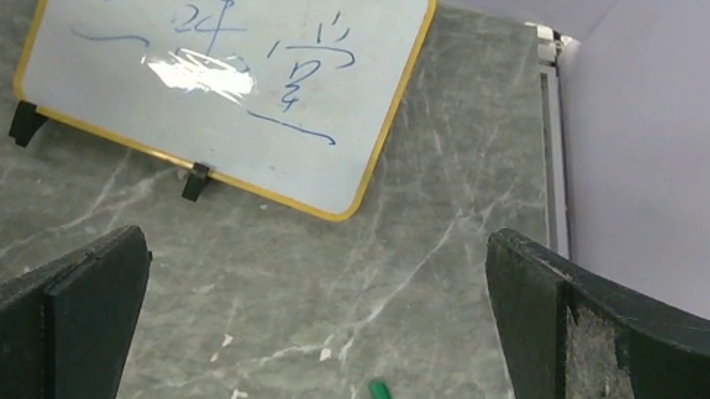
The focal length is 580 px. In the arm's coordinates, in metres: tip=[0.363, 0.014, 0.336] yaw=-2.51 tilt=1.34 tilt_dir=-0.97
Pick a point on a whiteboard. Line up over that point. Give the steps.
Whiteboard: at (205, 32)
Spot straight below the gripper: (264, 373)
Offset right in the picture ≈ -0.067 m
Offset up in the picture ≈ 0.250 m
Picture right, in the arm's axes = (cos(yaw), sin(yaw)) = (cos(-2.51), sin(-2.51)) = (-0.807, -0.590)
Picture up, in the arm's axes = (-sin(yaw), cos(yaw)) = (0.590, -0.807)
Move = offset right × picture right + offset up × picture up = -0.067 × (-0.807, -0.590) + 0.250 × (0.590, -0.807) = (0.202, -0.162) m
Goal = tip + move = (0.363, 0.014) + (0.202, -0.162) = (0.565, -0.148) m
Length of the move = √(0.202² + (-0.162)²) = 0.259 m
Already lined up (within 0.02 m)? 0.259 ≥ 0.02, so no
